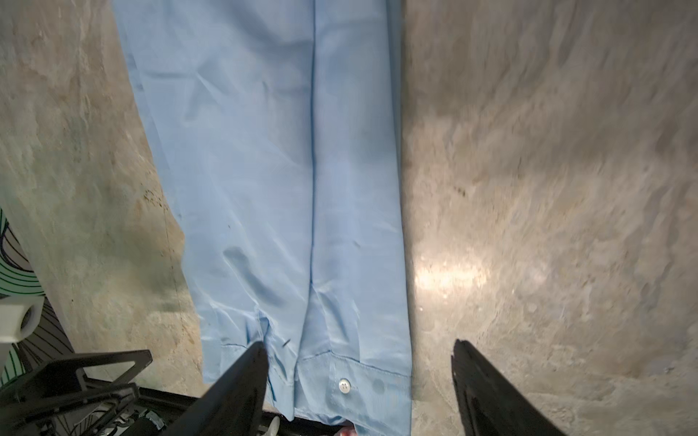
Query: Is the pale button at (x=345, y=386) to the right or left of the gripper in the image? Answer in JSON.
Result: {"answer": "left"}
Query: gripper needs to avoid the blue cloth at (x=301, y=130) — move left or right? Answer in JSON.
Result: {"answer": "right"}
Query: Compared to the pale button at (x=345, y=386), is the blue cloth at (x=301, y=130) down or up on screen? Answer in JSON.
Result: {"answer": "up"}
